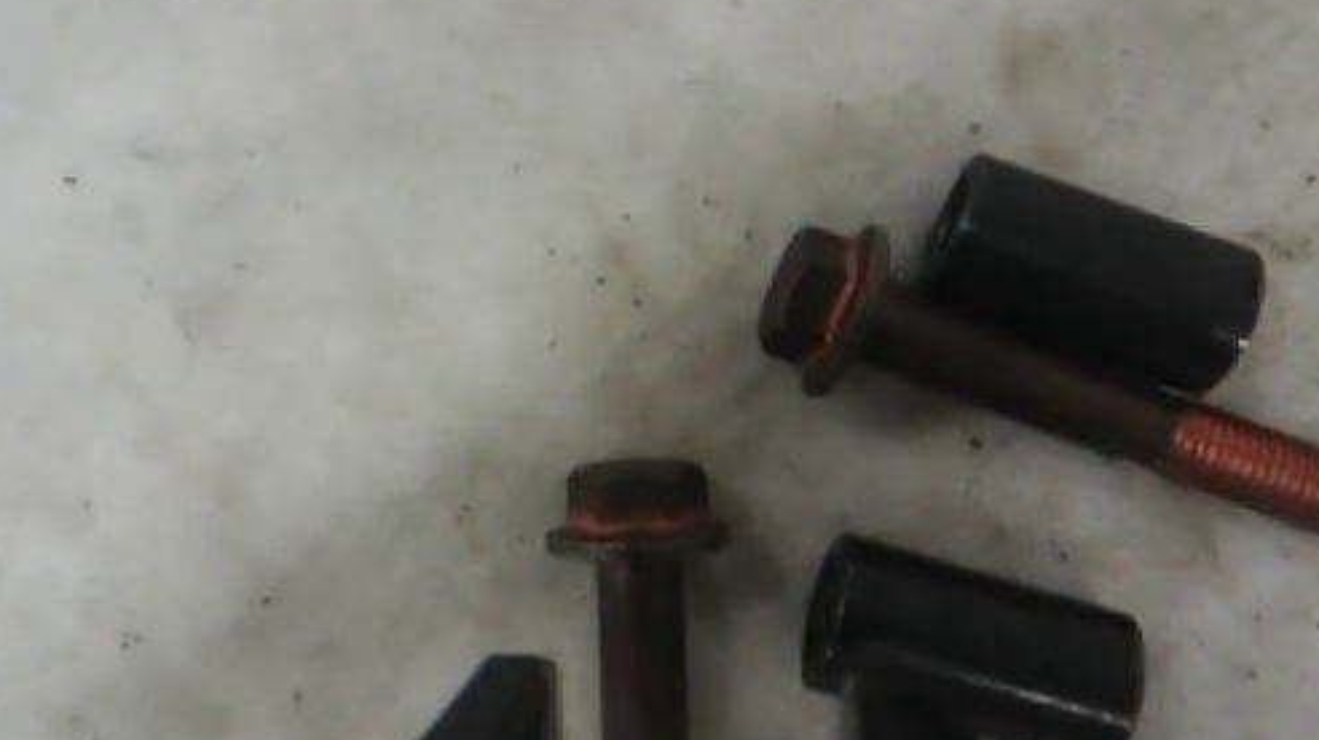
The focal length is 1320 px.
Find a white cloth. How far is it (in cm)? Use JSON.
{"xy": [164, 194], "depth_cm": 15.5}
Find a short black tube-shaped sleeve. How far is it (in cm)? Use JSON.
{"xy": [977, 647], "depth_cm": 14.0}
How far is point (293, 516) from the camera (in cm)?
15.3
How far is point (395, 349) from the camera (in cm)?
15.4
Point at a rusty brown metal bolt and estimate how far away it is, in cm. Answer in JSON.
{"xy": [639, 674], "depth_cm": 14.3}
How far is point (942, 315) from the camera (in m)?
0.147
